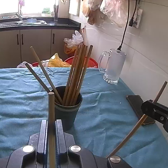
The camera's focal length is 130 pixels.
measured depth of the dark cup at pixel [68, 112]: 29 cm
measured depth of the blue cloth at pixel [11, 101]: 37 cm
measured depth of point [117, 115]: 44 cm
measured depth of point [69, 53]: 139 cm
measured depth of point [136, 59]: 70 cm
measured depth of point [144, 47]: 64 cm
